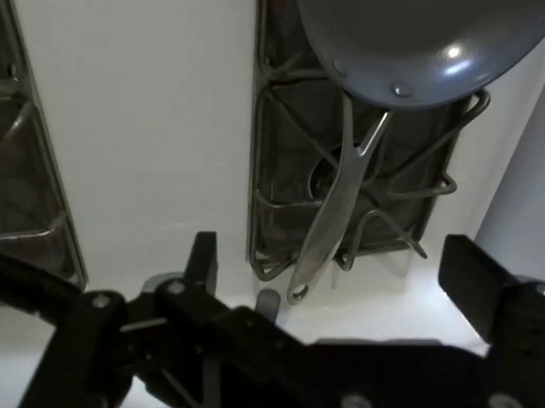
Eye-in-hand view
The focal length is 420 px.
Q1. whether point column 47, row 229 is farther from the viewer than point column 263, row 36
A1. yes

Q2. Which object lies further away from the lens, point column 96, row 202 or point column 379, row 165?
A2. point column 379, row 165

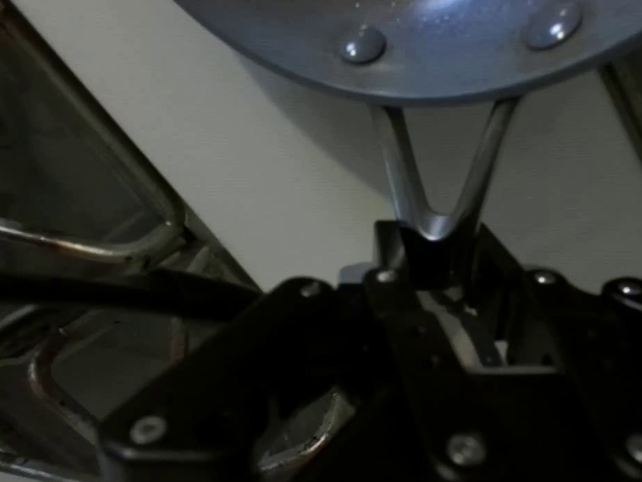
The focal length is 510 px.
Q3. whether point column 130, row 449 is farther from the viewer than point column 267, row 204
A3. no

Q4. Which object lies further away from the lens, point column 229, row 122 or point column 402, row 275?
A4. point column 229, row 122

